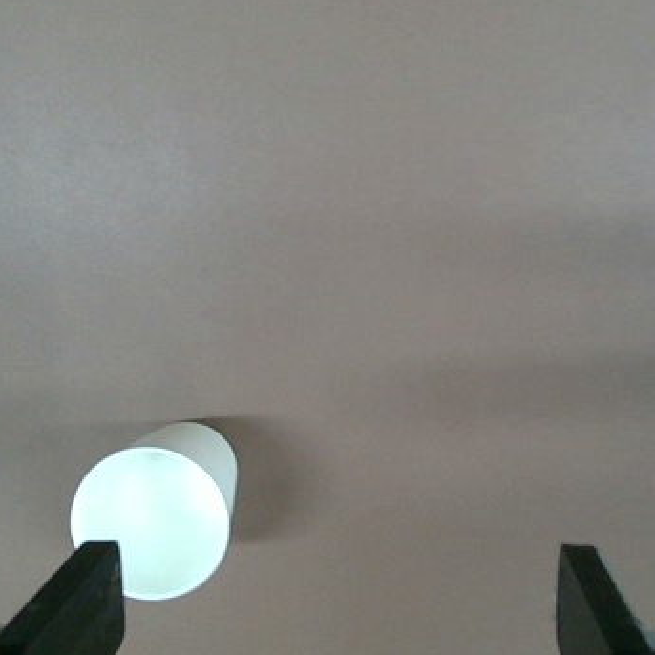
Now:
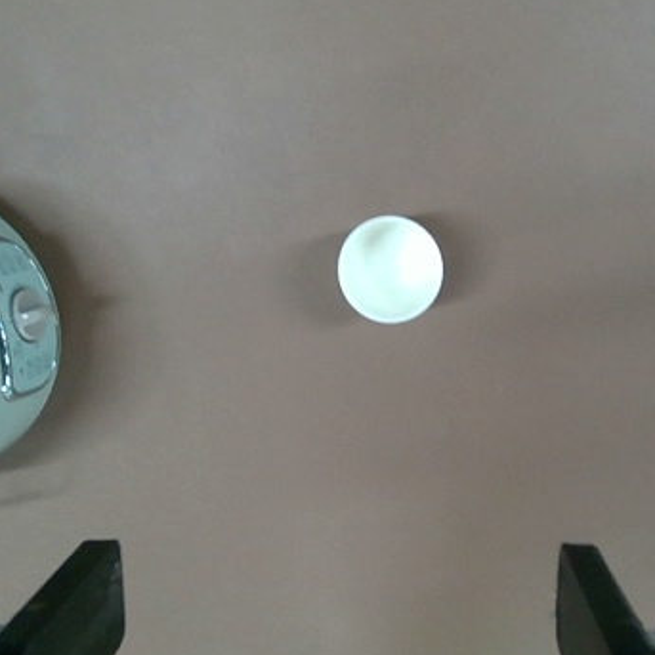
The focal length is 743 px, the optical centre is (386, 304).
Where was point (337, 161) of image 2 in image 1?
[128, 326]
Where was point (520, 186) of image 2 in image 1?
[380, 400]
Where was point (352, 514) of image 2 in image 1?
out of view
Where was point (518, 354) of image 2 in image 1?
[345, 623]
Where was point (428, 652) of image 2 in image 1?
out of view
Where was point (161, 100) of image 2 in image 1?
out of view
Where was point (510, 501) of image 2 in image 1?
out of view
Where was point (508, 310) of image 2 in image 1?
[340, 563]
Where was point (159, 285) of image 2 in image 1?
out of view
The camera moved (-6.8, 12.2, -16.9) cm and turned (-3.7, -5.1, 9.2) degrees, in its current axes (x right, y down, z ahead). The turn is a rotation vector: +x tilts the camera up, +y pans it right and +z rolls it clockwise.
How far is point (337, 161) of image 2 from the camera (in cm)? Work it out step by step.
In image 1: (128, 326)
Lens distortion: small
Corrected for the turn = (128, 326) rotated by (3.7, 5.1, -9.2) degrees = (203, 313)
Shift in y = 313 - 161 = 152 px
Pixels from centre = 313 - 304 = 9 px
Depth = (focal length * move down - pixels from centre * move ahead) / shift = (743 * 12.2 - 9 * (-16.9)) / 152 = (9064.6 - (-152.1)) / 152 = 9216.7 / 152 = 60.6 cm
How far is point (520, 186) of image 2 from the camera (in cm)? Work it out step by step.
In image 1: (380, 400)
Lens distortion: small
Corrected for the turn = (380, 400) rotated by (3.7, 5.1, -9.2) degrees = (457, 346)
Shift in y = 346 - 186 = 160 px
Pixels from centre = 346 - 304 = 42 px
Depth = (focal length * move down - pixels from centre * move ahead) / shift = (743 * 12.2 - 42 * (-16.9)) / 160 = (9064.6 - (-709.8)) / 160 = 9774.4 / 160 = 61.1 cm
